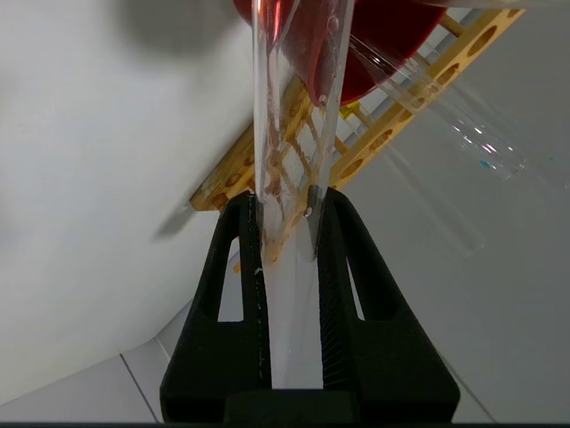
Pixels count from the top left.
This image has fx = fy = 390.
Which sits further from the lens, point (28,397) or point (198,161)?
Answer: point (28,397)
Let me know the depth of point (225,337). (in inches)
Answer: 3.4 inches
I want to know how far point (198,161) is from point (140,117). (in inches)
Answer: 3.5 inches
Estimate how far from the lens point (140,117) is. (in inches)
Answer: 9.4 inches
Point (222,343) — depth? (in inches)
Answer: 3.4 inches
How far do you reckon point (530,267) is from point (222,343)? (in inches)
Answer: 17.4 inches
